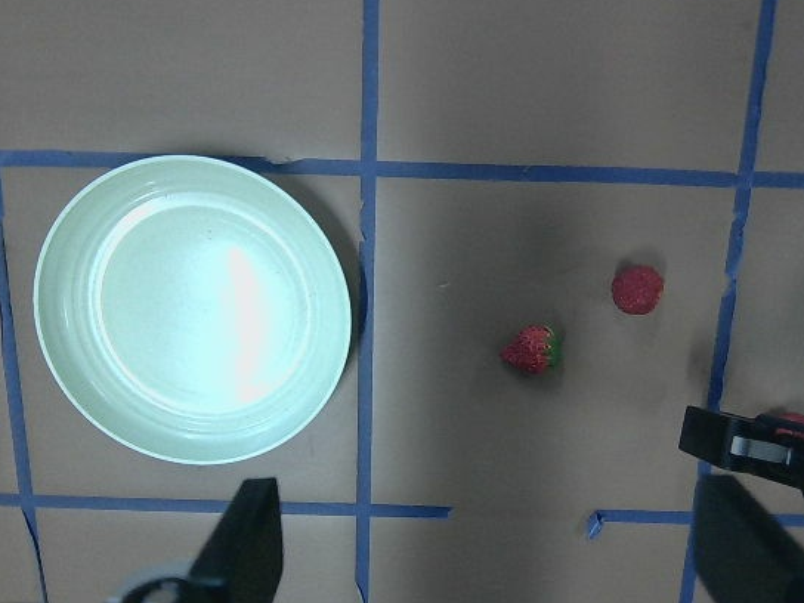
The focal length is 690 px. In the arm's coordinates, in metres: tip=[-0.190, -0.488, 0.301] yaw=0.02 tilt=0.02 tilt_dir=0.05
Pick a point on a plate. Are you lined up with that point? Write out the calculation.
Plate: at (192, 311)
Going straight down, the gripper lands at: (453, 295)
Offset right in the image ≈ -0.167 m
Offset up in the image ≈ -0.007 m
Image right, in the arm's axes = (cos(yaw), sin(yaw)) = (cos(0.02), sin(0.02)) = (1.000, 0.020)
Image up, in the arm's axes = (-sin(yaw), cos(yaw)) = (-0.020, 1.000)
Move = offset right × image right + offset up × image up = -0.167 × (1.000, 0.020) + (-0.007) × (-0.020, 1.000) = (-0.167, -0.010) m
Goal = tip + move = (-0.190, -0.488) + (-0.167, -0.010) = (-0.357, -0.498) m
Distance to move = √((-0.167)² + (-0.010)²) = 0.167 m
Lined up (within 0.02 m)? 0.167 ≥ 0.02, so no
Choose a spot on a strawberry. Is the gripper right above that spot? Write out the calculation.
Strawberry: at (534, 353)
Going straight down, the gripper lands at: (453, 295)
Offset right in the image ≈ 0.049 m
Offset up in the image ≈ -0.034 m
Image right, in the arm's axes = (cos(yaw), sin(yaw)) = (cos(0.02), sin(0.02)) = (1.000, 0.020)
Image up, in the arm's axes = (-sin(yaw), cos(yaw)) = (-0.020, 1.000)
Move = offset right × image right + offset up × image up = 0.049 × (1.000, 0.020) + (-0.034) × (-0.020, 1.000) = (0.050, -0.033) m
Goal = tip + move = (-0.190, -0.488) + (0.050, -0.033) = (-0.140, -0.521) m
Distance to move = √(0.050² + (-0.033)²) = 0.060 m
Lined up (within 0.02 m)? 0.060 ≥ 0.02, so no
